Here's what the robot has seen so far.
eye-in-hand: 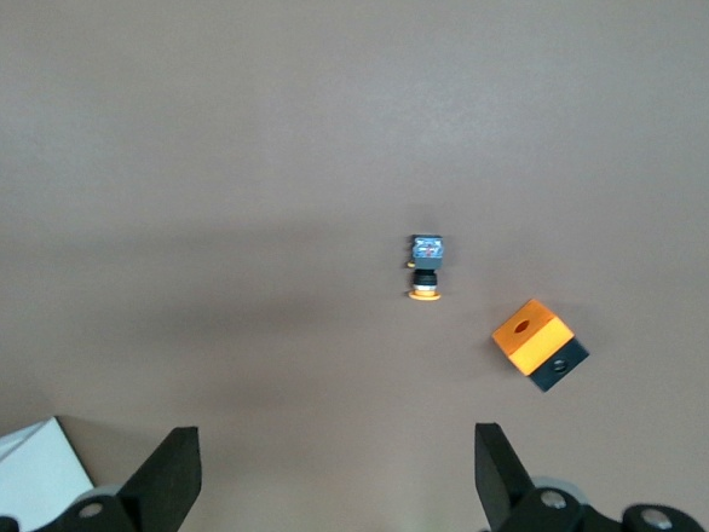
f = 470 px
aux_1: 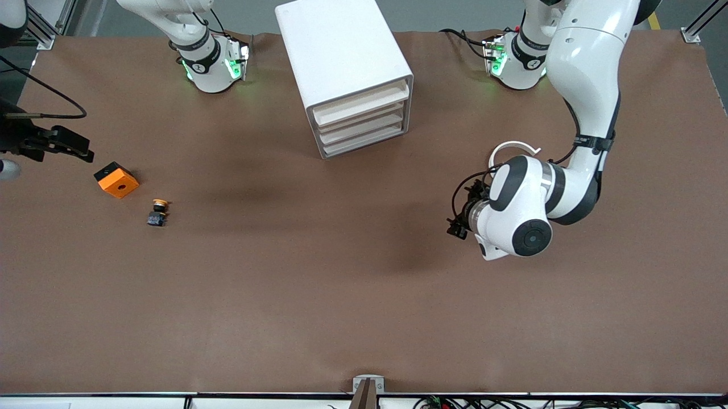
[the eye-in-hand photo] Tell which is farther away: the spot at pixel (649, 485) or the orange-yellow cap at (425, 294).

the spot at pixel (649, 485)

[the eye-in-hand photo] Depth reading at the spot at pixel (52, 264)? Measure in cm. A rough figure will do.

about 59 cm

